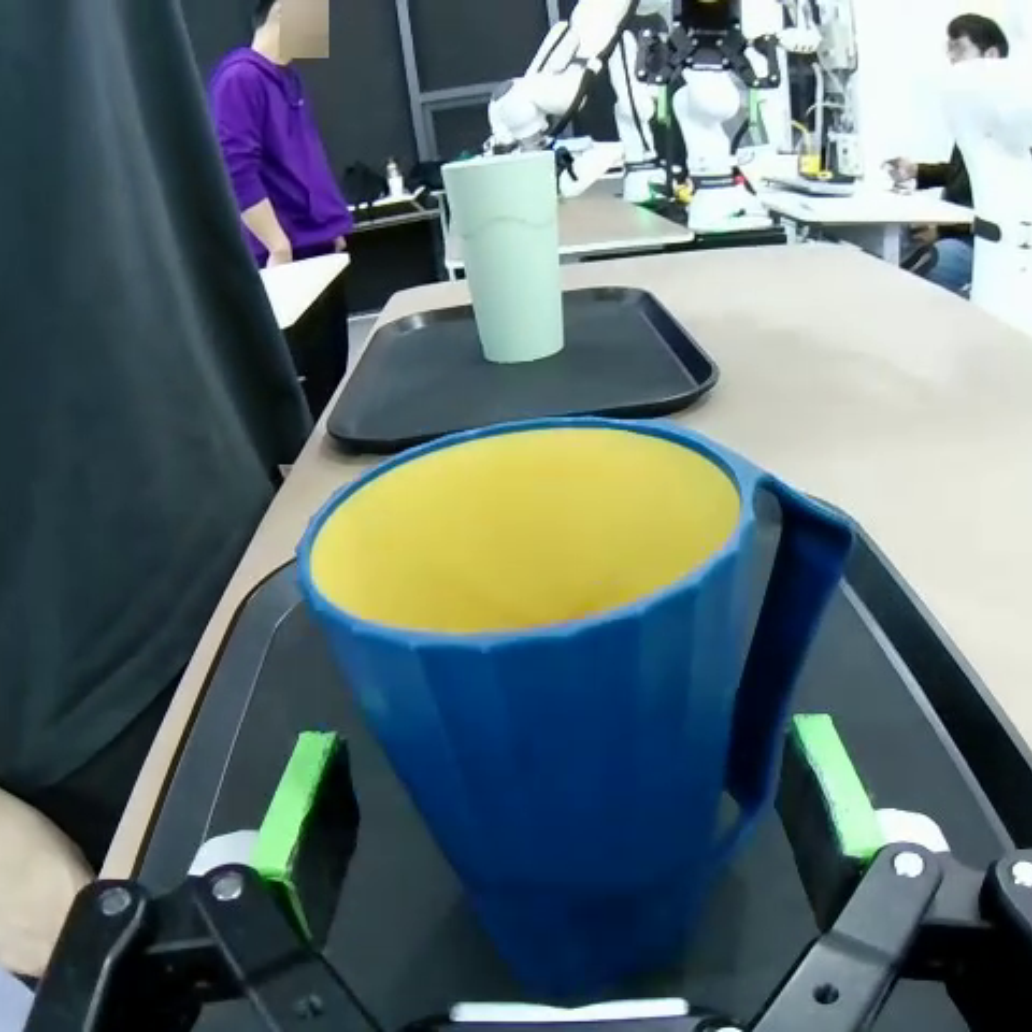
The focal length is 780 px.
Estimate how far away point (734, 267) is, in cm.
85.8
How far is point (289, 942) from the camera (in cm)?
8.0
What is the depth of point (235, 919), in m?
0.083
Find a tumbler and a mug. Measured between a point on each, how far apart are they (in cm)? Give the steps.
Tumbler: at (508, 256), depth ≈ 55.3 cm
Mug: at (549, 689), depth ≈ 10.3 cm
Difference across the image ≈ 22.6 cm
Depth difference = 55.3 − 10.3 = 45.0 cm
Total distance = √(difference across the image² + depth difference²) = √(22.6² + 45.0²) = 50.4 cm
